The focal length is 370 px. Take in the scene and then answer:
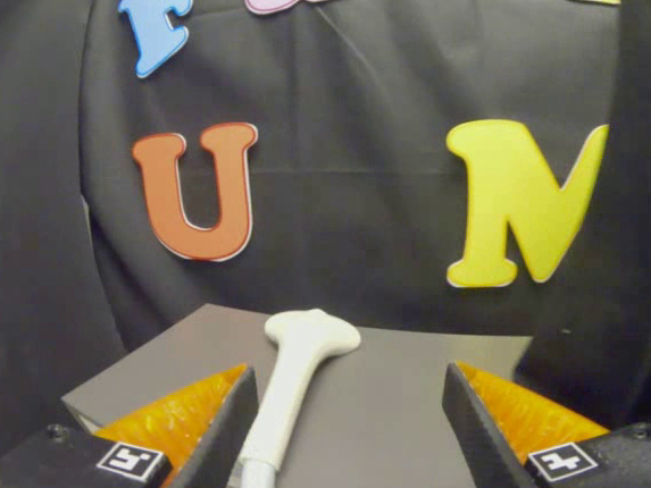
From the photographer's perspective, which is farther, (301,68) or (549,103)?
(301,68)

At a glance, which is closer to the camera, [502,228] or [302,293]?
[502,228]

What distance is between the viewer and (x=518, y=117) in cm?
47.8

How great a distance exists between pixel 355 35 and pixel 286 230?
413mm

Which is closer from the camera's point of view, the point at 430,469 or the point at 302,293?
the point at 430,469

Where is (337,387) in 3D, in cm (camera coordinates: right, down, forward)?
(0.9, 16.1, 33.1)

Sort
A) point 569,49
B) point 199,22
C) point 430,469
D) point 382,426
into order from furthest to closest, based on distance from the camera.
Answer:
point 199,22, point 569,49, point 382,426, point 430,469

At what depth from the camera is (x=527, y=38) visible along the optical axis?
0.434 meters

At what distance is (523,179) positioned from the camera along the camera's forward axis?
0.497 m

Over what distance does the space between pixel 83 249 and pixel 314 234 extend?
1.811 ft

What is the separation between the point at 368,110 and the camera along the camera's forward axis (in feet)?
1.825

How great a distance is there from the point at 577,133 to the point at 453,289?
0.370 metres

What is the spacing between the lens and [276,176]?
2.071 feet

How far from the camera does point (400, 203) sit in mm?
584

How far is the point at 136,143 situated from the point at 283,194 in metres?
0.368

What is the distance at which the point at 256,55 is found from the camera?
0.574 meters

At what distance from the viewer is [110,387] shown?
312 mm

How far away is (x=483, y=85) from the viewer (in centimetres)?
48.2

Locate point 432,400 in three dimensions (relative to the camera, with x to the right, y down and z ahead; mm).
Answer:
(94, 166, 297)

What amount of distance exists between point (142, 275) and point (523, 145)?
787 millimetres

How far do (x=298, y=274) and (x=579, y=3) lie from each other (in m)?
0.788

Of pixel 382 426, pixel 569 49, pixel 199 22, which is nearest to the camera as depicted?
pixel 382 426

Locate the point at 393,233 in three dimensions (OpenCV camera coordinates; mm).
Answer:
(113, -20, 603)
